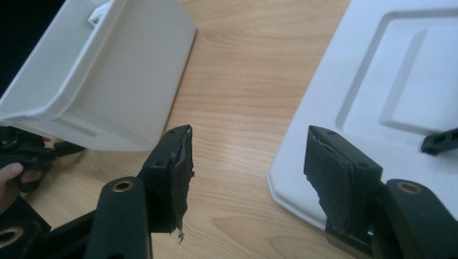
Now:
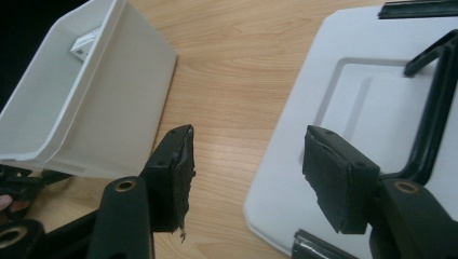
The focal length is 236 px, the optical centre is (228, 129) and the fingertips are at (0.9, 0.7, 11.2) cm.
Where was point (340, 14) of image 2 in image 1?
out of view
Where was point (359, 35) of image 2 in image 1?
out of view
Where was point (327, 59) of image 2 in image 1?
[369, 17]
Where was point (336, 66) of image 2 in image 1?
[380, 22]
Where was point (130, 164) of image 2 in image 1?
[145, 134]
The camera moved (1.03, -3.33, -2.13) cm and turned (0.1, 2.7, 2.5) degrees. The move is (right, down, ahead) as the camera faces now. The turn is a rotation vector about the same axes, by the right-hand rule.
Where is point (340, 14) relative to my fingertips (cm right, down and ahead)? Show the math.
Same point in image 1: out of view, so can't triangulate
Depth by eye ≈ 23.7 cm
Right of the camera ≈ 11.4 cm
Down from the camera ≈ -11.7 cm
From the fingertips = (right, down, depth) − fingertips = (11.4, -11.7, 23.7) − (0.9, 0.7, 11.2) = (10.5, -12.4, 12.5) cm
Would closing now pinch that exact spot? no
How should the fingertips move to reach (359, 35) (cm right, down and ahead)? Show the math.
Same point in image 1: out of view, so can't triangulate
Depth by eye ≈ 21.7 cm
Right of the camera ≈ 12.1 cm
Down from the camera ≈ -8.8 cm
From the fingertips = (right, down, depth) − fingertips = (12.1, -8.8, 21.7) − (0.9, 0.7, 11.2) = (11.2, -9.5, 10.5) cm
Would closing now pinch that exact spot? no
